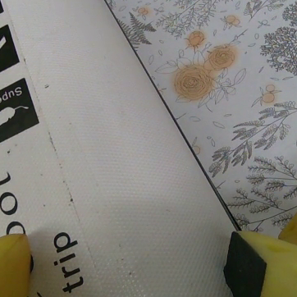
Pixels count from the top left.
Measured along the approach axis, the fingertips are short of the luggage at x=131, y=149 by 0.041 m.
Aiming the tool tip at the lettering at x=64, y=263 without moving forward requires 0.023 m left and 0.018 m down.
